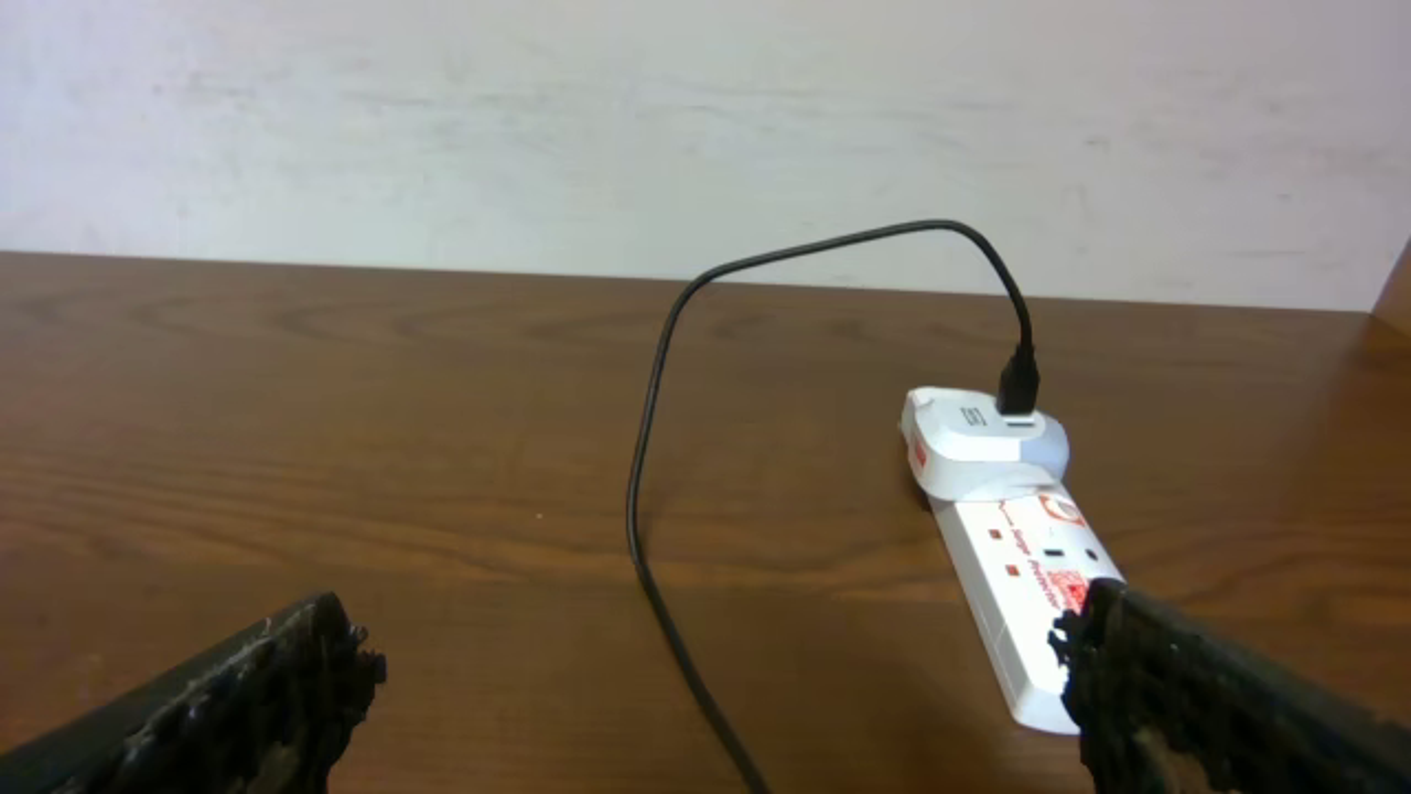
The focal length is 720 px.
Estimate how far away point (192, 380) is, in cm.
46.4
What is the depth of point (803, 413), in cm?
43.9
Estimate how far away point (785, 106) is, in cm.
53.7
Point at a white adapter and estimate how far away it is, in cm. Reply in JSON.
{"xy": [986, 459], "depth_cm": 32.6}
